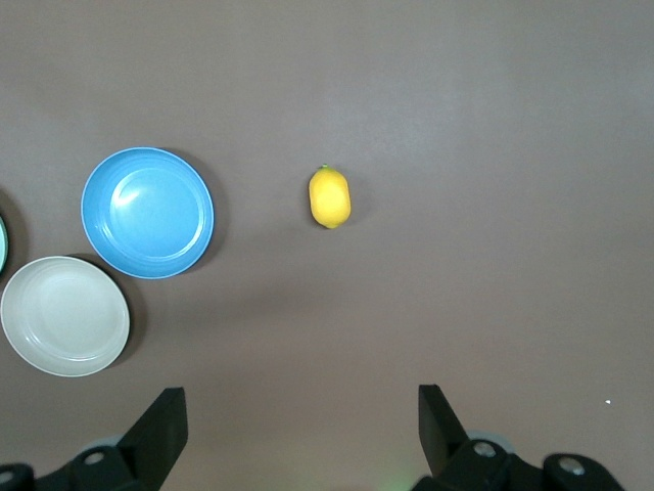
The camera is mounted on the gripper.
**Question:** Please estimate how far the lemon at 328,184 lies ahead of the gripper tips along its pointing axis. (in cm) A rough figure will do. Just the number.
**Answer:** 41

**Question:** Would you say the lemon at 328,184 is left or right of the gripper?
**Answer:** right

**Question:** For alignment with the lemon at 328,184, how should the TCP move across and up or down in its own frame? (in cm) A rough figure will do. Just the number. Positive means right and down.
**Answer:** [1, -10]

